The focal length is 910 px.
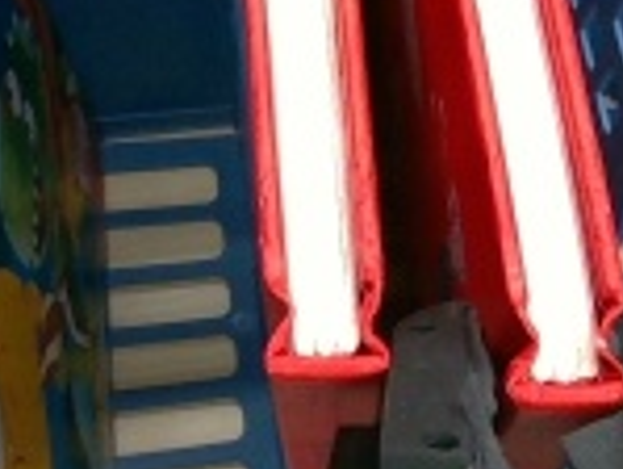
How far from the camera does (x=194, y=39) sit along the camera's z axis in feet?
1.10

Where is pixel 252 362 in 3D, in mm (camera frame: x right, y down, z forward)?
(-20, 48, 340)

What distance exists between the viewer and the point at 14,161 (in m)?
0.25

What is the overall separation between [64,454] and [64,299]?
48 mm

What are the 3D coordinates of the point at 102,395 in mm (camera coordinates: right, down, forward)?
(-69, 55, 317)

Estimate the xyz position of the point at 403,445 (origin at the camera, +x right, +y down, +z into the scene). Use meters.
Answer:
(0.008, 0.018, 0.076)

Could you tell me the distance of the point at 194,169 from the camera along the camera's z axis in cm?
37.3

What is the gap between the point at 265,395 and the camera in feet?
1.10

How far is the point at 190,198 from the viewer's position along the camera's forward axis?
367mm

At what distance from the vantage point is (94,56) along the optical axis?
0.34m

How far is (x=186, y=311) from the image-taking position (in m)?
0.35

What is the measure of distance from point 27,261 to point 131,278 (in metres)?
0.10

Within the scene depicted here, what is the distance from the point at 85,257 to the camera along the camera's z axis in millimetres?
321

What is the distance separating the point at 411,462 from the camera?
7.4 centimetres

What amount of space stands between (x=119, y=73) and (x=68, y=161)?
0.155 feet
